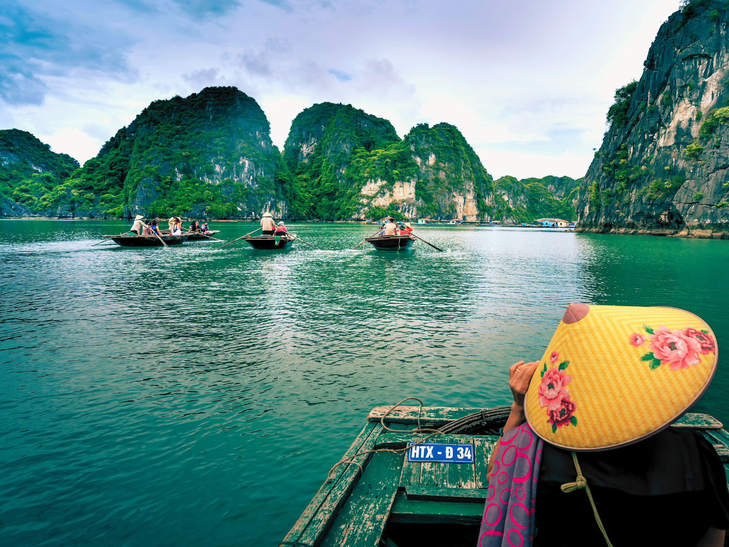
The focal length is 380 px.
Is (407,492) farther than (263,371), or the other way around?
(263,371)

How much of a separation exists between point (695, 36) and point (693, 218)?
89.9ft

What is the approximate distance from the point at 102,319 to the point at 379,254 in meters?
20.5

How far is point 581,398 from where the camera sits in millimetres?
1284

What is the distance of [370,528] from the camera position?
7.67 feet

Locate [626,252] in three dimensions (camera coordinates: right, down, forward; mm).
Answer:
(22915, -1865, 31043)

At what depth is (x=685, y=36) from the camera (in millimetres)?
51608

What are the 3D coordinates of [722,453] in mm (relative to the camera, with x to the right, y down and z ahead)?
(2762, 1390, 2713)

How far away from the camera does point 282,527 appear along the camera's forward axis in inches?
151

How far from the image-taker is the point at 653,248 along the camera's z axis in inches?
1325

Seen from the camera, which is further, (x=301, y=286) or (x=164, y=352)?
(x=301, y=286)

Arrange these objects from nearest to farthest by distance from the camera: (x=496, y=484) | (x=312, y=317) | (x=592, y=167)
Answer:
(x=496, y=484) → (x=312, y=317) → (x=592, y=167)

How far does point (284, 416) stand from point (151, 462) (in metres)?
1.64

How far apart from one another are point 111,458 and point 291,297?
916cm

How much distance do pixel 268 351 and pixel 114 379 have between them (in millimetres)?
2619

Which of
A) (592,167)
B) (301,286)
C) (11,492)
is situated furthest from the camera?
(592,167)

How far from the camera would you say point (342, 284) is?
16838mm

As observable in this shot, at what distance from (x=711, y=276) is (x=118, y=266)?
30250mm

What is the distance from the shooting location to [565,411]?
1.30 m

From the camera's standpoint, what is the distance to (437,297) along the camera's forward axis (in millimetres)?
13874

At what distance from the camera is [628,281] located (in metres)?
16.5

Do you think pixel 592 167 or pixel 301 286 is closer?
pixel 301 286

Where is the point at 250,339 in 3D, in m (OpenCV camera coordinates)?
(-2.55, 1.52, 9.30)
